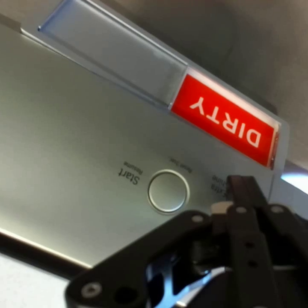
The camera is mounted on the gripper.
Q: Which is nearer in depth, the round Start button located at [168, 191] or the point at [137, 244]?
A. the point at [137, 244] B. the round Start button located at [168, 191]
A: A
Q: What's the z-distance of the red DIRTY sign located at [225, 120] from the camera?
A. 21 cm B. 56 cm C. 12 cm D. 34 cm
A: A
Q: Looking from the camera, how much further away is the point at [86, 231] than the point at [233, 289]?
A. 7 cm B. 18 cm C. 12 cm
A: A
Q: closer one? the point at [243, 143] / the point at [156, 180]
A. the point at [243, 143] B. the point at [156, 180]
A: B
